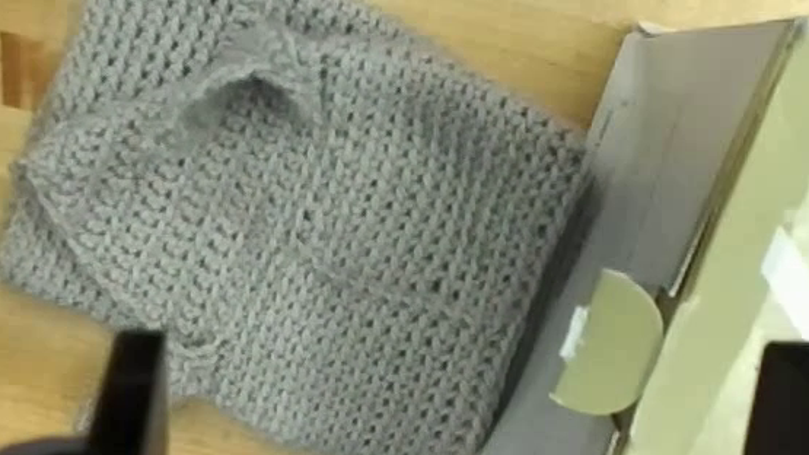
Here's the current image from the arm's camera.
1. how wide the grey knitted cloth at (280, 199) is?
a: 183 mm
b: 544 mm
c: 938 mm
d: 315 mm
a
